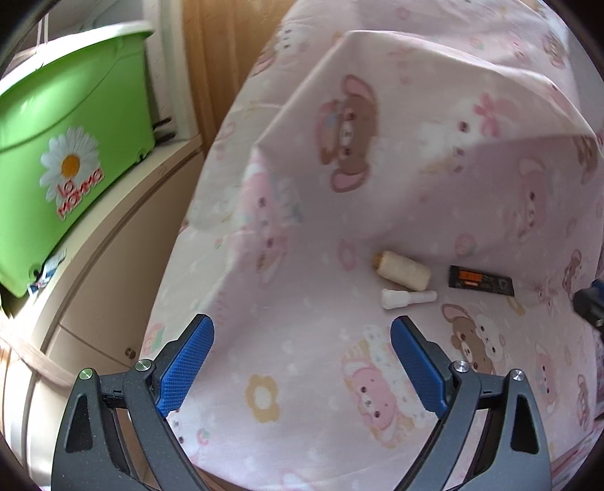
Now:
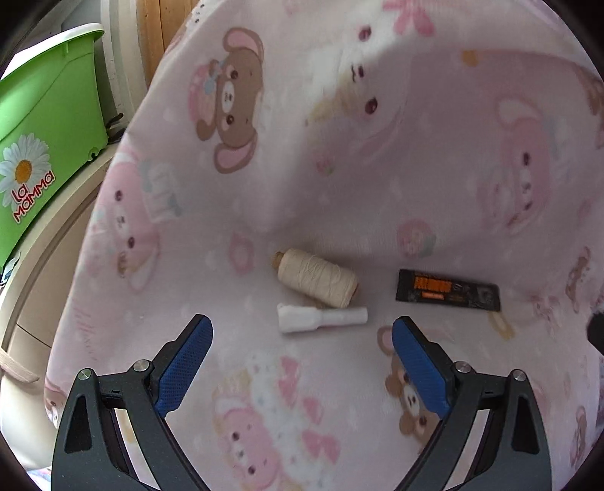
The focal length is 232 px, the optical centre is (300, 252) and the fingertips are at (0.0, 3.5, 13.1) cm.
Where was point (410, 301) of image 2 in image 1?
[457, 287]
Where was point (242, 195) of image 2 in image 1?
[350, 210]
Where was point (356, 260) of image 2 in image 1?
[425, 258]
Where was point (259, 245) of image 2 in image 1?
[359, 248]
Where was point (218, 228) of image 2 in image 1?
[329, 234]
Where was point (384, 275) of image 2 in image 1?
[441, 269]
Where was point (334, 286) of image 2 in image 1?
[418, 276]
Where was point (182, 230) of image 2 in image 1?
[301, 234]
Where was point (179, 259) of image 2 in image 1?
[300, 258]
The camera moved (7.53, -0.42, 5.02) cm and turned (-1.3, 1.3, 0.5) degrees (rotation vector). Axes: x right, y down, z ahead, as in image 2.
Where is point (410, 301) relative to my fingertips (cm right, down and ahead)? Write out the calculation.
Same point in image 1: (457, 287)
Lens distortion: too large to triangulate
Depth by eye ≈ 14.1 cm
Right of the camera ≈ 7.3 cm
Down from the camera ≈ 3.3 cm
Offset = (right, down, depth) − fingertips = (7.3, 3.3, 14.1) − (0.0, 3.5, 13.1) = (7.3, -0.2, 1.0) cm
Would the fingertips close on that exact spot? no
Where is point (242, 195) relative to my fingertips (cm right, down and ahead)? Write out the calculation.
Same point in image 1: (350, 210)
Lens distortion: small
With the camera's turn undone = (350, 210) rotated by (1.3, -1.3, -0.5) degrees = (344, 204)
Parallax in x = 344 − 242 = 102 px
Pixels from centre = 344 − 300 = 44 px
Depth = (focal length × move right − pixels from centre × move ahead) / parallax = (232 × 7.53 − 44 × 5.02) / 102 = (1746.96 − 220.88) / 102 = 1526.08 / 102 = 15.0 cm
Right of the camera ≈ -3.9 cm
Down from the camera ≈ -3.8 cm
Offset = (right, down, depth) − fingertips = (-3.9, -3.8, 15.0) − (0.0, 3.5, 13.1) = (-3.9, -7.3, 1.9) cm
Would the fingertips close on that exact spot? no
